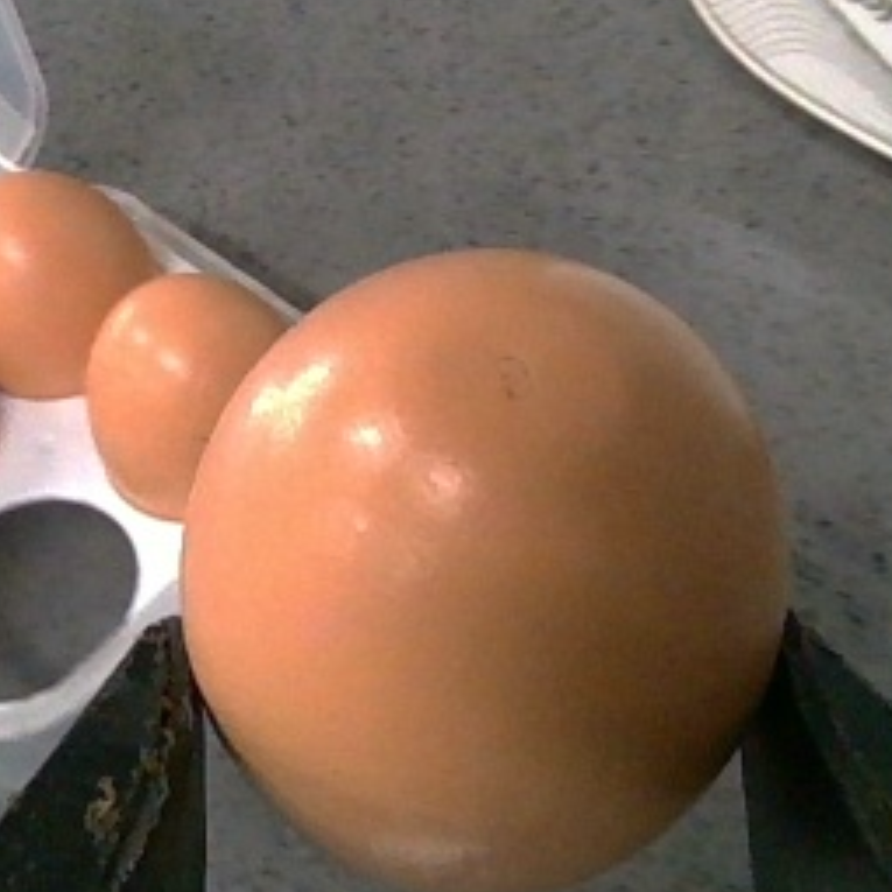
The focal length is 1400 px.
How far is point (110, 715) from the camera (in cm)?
8.6
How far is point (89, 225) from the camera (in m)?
0.276
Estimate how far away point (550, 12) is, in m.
0.376
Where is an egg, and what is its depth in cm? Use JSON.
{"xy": [487, 536], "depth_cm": 8.1}
